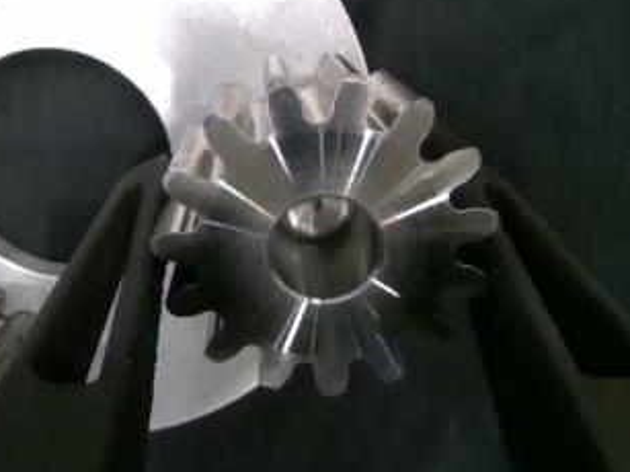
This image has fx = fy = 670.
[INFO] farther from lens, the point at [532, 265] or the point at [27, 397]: the point at [532, 265]
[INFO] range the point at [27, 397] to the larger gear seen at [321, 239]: 48 millimetres
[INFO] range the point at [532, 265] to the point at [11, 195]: 109 millimetres
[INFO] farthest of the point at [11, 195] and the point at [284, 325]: the point at [11, 195]
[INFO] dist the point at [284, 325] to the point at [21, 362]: 36 millimetres
